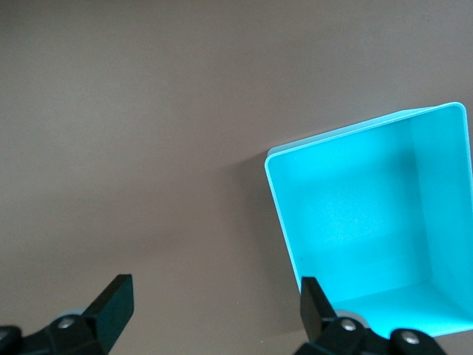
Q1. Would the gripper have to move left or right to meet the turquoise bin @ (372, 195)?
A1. right

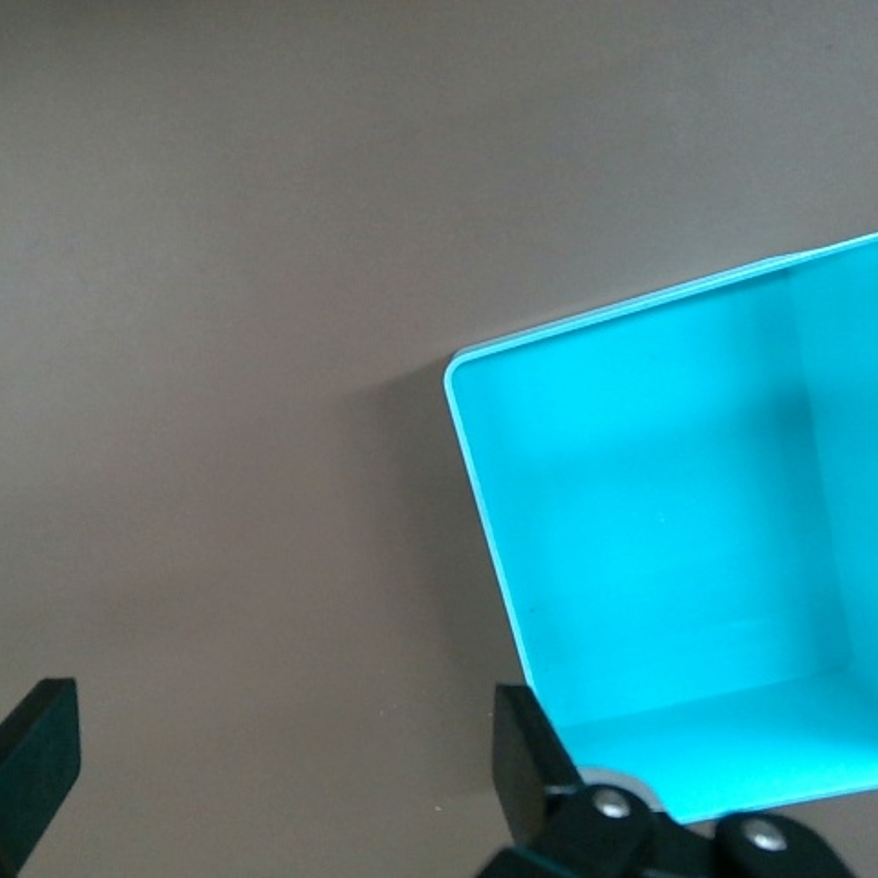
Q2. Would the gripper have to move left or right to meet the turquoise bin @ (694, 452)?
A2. right

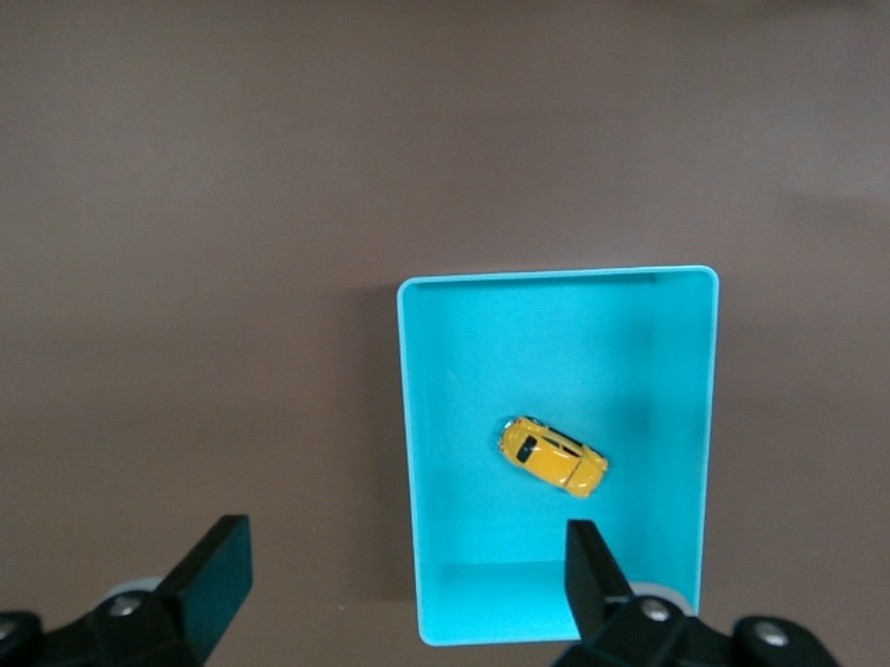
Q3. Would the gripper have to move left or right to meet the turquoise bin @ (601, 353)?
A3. right

